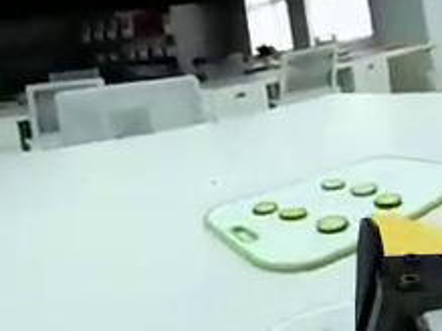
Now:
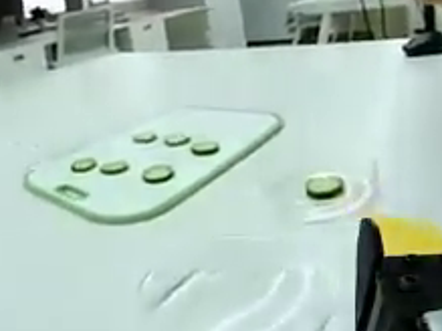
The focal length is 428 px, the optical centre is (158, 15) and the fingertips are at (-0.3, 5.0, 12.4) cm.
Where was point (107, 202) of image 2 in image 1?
[274, 249]
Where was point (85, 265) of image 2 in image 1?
[227, 307]
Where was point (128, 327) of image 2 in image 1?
out of view
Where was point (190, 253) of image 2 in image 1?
[330, 311]
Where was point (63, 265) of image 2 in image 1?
[206, 304]
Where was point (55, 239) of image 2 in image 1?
[209, 280]
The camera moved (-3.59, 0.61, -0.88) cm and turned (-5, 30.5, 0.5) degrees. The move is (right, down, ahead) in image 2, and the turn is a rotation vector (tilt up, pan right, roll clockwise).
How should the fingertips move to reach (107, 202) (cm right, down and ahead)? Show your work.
Same point in image 1: (274, 249)
Lens distortion: too large to triangulate
Depth by eye ≈ 35.8 cm
Right of the camera ≈ -4.5 cm
Down from the camera ≈ 16.9 cm
Offset = (right, down, depth) - fingertips = (-4.5, 16.9, 35.8) - (-0.3, 5.0, 12.4) = (-4.2, 11.9, 23.4) cm
Is that point where the fingertips would close? no
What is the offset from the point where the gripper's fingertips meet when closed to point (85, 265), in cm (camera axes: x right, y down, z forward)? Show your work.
Same point in image 1: (227, 307)
Lens distortion: too large to triangulate
Depth by eye ≈ 26.8 cm
Right of the camera ≈ -5.2 cm
Down from the camera ≈ 18.1 cm
Offset = (right, down, depth) - fingertips = (-5.2, 18.1, 26.8) - (-0.3, 5.0, 12.4) = (-4.9, 13.1, 14.4) cm
Is that point where the fingertips would close? no
